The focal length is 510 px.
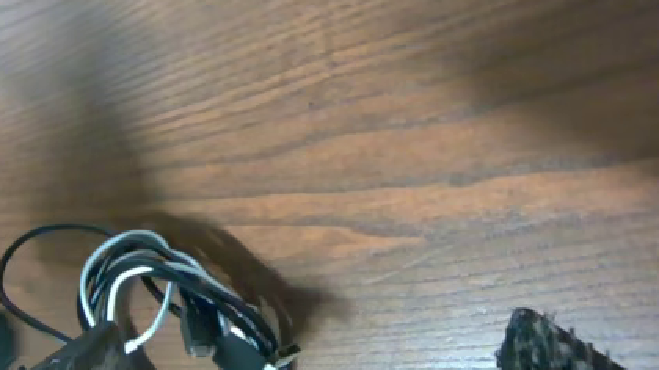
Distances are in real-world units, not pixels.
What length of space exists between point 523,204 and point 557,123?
0.032 m

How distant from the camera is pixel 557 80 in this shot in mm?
187

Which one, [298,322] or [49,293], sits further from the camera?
[49,293]

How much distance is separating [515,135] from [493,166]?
0.014 meters

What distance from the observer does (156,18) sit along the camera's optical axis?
29.2cm

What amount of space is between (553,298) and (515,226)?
2.8cm

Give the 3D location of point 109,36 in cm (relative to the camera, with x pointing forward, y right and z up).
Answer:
(31.3, -13.9, 9.4)

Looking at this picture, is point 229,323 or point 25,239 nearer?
point 229,323

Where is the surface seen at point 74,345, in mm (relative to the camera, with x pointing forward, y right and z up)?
(84, -43, -27)

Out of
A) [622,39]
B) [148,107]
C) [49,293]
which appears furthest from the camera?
[49,293]

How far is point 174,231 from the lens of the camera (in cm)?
27.5

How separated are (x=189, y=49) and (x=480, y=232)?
0.183m

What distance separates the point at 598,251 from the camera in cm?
17.8

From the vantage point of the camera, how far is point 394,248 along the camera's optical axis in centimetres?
21.3

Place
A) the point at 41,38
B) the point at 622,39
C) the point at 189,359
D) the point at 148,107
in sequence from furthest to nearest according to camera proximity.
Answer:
1. the point at 41,38
2. the point at 148,107
3. the point at 189,359
4. the point at 622,39

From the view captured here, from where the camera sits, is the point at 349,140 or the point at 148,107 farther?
the point at 148,107

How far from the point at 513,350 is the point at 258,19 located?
0.697 ft

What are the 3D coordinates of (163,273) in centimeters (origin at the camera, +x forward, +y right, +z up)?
(23.9, -7.9, -4.2)

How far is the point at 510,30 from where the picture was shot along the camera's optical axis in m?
0.196

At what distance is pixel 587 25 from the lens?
7.23 inches

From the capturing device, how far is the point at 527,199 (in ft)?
0.623

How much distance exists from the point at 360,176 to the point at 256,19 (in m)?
0.100

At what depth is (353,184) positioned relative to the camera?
0.736 ft
